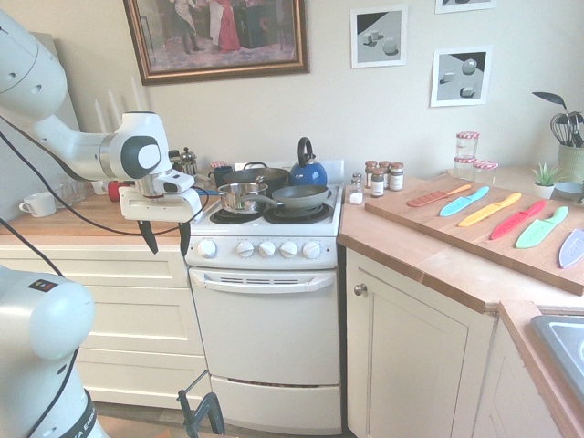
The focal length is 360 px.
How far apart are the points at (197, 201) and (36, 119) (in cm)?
37.1
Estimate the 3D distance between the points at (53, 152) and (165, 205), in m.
0.247
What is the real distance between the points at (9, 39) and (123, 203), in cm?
47.1
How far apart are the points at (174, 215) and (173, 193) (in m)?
0.061
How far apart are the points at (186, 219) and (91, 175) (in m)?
0.218
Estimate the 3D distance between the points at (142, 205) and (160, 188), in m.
0.090
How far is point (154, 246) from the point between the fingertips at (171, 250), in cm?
4.3
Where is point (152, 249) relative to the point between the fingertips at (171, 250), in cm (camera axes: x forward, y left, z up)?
-0.2, 4.6, 0.2
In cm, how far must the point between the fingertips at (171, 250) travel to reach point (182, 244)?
5.3
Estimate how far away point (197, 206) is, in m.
0.844
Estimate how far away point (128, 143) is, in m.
0.687
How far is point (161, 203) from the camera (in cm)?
84.4
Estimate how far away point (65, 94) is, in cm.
52.9
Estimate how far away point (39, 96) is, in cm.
49.3
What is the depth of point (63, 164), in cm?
70.2
